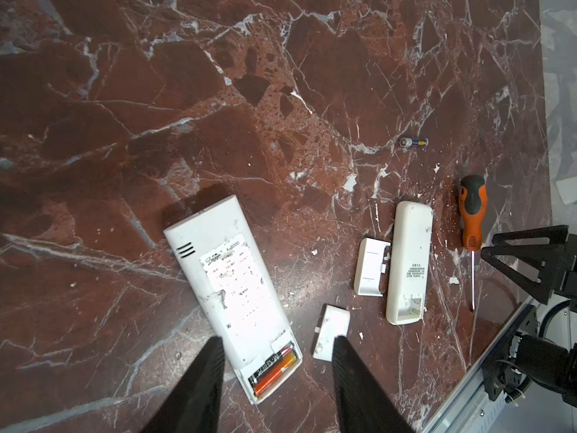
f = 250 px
Suppose you stand behind the camera facing the same way. Which shoulder, left or right, is the small battery near (x=409, y=143) closer to? Answer: right
Counting objects from the left edge of the photo, would the small battery near (x=409, y=143) be counted before the marble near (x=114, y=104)? Answer: no
Laying a cloth over one half of the frame, left or right, which half leaves the marble uncovered? Answer: right
If depth keying removed only the more distant of the small battery near (x=409, y=143) and the marble, would the marble stay in the picture? Answer: yes
